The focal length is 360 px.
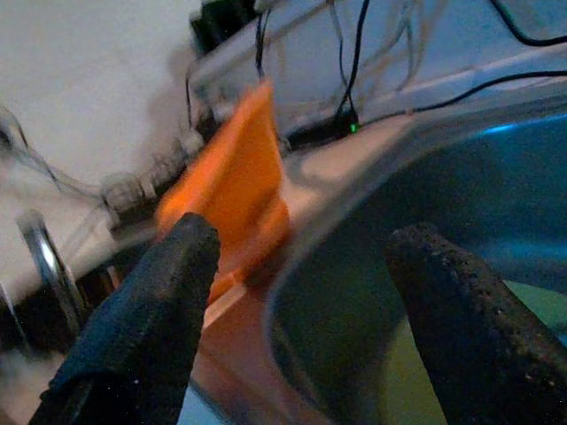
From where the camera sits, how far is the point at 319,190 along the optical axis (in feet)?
1.528

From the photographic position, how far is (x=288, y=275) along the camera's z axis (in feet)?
1.073

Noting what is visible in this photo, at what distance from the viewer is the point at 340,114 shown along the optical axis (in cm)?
61.2

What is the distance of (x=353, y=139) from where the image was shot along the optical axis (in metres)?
0.576

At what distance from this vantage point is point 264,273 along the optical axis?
34.2 centimetres

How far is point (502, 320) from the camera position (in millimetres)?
61

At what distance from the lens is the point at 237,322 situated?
291 millimetres

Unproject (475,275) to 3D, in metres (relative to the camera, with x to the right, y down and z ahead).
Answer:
(0.038, 0.014, 0.070)

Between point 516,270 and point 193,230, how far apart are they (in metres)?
0.439

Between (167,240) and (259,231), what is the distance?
246 mm

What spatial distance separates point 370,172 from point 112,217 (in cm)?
58.6

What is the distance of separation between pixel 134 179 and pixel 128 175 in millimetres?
15

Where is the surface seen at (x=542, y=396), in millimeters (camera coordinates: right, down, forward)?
(39, 29, 54)

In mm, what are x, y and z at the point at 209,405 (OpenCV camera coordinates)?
(-50, 129, 226)

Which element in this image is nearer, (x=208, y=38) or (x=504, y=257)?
(x=504, y=257)

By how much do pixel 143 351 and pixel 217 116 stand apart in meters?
0.818

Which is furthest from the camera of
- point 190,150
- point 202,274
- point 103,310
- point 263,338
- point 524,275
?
point 190,150

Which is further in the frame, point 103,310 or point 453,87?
point 453,87

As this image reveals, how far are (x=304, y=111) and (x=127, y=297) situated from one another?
0.672 meters

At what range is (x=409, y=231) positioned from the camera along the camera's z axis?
0.098 metres

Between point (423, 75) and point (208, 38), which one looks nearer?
point (423, 75)

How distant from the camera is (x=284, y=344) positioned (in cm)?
28.1

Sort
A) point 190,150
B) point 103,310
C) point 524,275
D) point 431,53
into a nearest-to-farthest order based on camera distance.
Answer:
point 103,310, point 524,275, point 431,53, point 190,150
